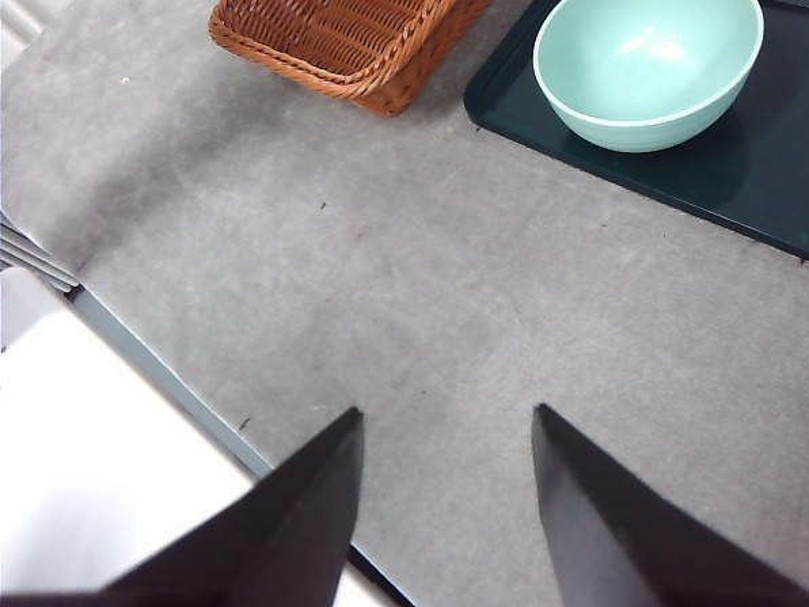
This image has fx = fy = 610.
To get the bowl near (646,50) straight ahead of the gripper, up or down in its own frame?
Move the gripper up.
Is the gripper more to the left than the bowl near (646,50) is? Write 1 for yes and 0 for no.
1
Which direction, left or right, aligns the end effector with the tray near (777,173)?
It's right for the tray near (777,173).
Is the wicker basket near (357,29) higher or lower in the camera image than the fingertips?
The wicker basket near (357,29) is higher in the camera image.
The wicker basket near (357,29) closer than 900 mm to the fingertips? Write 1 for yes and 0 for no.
1
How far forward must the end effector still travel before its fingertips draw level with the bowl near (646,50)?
Approx. 30.9 cm.
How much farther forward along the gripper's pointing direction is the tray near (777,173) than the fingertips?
Roughly 22.9 cm ahead of the tips.
